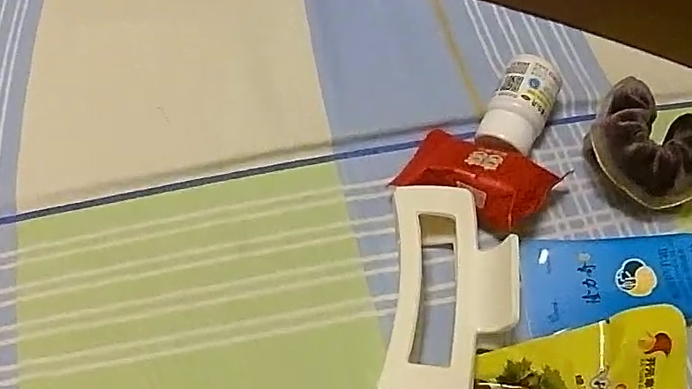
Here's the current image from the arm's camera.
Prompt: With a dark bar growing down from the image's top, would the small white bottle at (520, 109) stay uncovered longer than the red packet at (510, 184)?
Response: no

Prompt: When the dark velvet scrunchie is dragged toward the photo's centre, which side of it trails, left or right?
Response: right

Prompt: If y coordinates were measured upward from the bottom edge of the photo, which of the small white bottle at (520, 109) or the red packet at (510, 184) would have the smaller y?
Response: the red packet

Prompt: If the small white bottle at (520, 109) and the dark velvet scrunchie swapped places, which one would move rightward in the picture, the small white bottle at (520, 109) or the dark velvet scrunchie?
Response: the small white bottle

